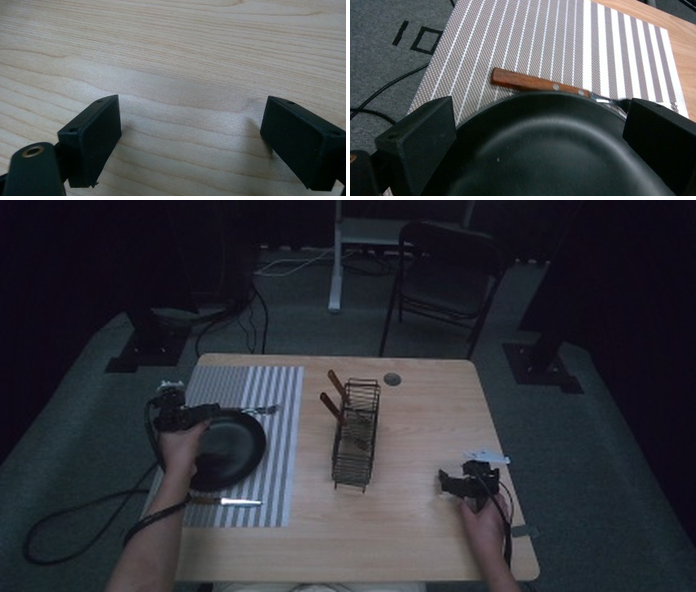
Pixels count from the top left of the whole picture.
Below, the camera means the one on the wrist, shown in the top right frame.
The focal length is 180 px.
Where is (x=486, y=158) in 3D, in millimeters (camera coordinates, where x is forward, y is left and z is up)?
(132, 27, -45)

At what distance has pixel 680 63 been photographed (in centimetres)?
25.8

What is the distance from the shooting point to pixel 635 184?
0.156 m

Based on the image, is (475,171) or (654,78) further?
(654,78)

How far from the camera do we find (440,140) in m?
0.075

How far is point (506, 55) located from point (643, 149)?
14.2 cm

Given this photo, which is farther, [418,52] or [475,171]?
[418,52]

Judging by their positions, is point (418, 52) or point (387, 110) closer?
point (387, 110)

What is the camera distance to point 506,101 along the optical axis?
0.140m

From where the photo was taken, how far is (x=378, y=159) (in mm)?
55

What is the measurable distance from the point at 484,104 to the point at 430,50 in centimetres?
79.7

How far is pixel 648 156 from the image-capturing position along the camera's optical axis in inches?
3.10

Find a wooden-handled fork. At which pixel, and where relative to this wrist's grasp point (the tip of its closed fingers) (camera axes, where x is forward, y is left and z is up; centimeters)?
[535,83], offset (5.6, -0.2, 2.1)

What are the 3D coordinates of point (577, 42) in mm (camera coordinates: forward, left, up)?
(217, -67, 68)

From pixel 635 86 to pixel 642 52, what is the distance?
63 millimetres

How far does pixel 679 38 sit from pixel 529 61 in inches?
10.49

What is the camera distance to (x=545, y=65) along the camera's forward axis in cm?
19.1

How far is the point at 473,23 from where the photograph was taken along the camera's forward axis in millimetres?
188
